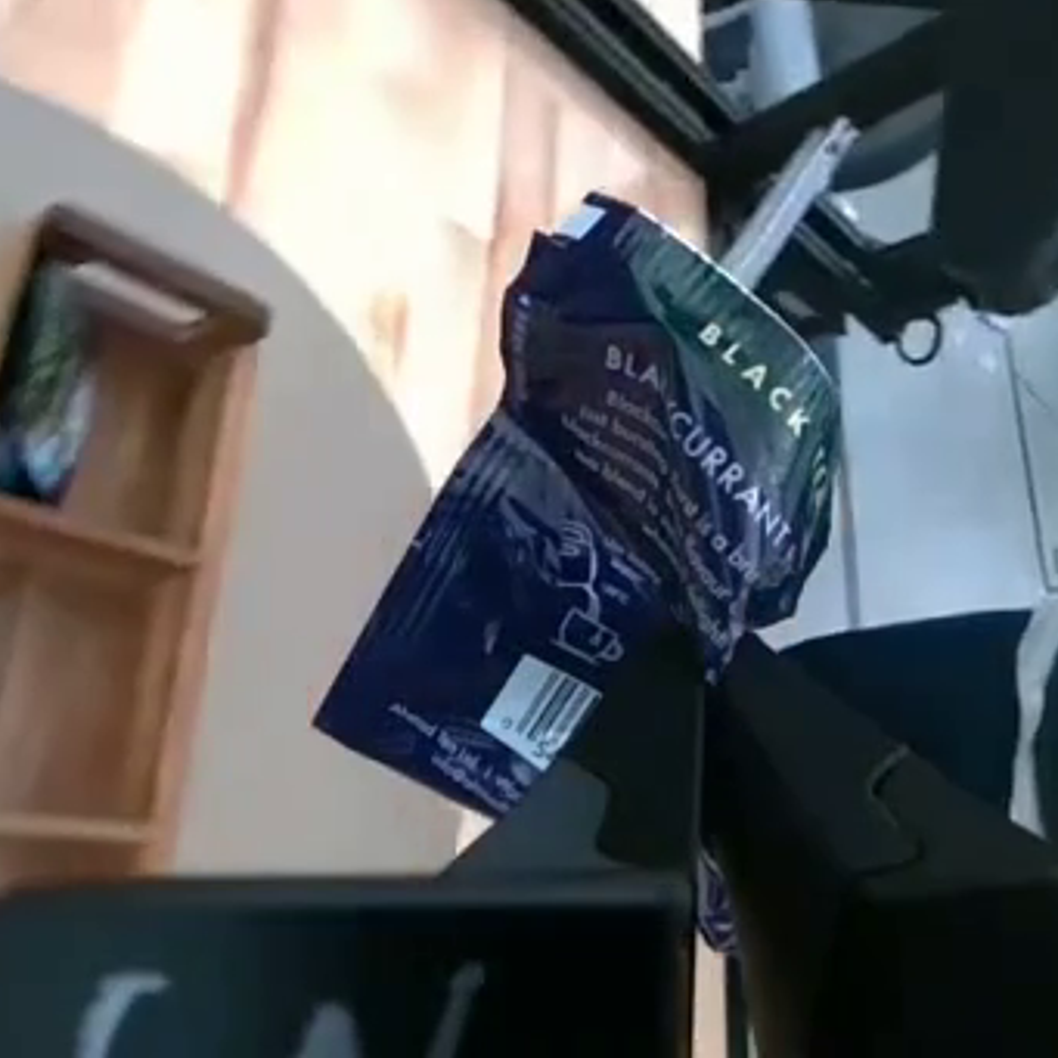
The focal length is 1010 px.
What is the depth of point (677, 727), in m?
0.081
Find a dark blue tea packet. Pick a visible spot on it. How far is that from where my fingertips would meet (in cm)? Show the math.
Where the fingertips would meet: pixel (706, 684), depth ≈ 11.0 cm
Dark blue tea packet: pixel (628, 519), depth ≈ 10.7 cm
Forward = object depth - fingertip depth = 10.7 - 11.0 = -0.3 cm
Right of the fingertips ≈ -0.9 cm
Down from the fingertips ≈ -1.8 cm
Distance = √(forward² + right² + down²) = √((-0.3)² + (-0.9)² + (-1.8)²) = 2.0 cm
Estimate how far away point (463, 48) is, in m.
0.535
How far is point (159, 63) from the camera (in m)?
0.383
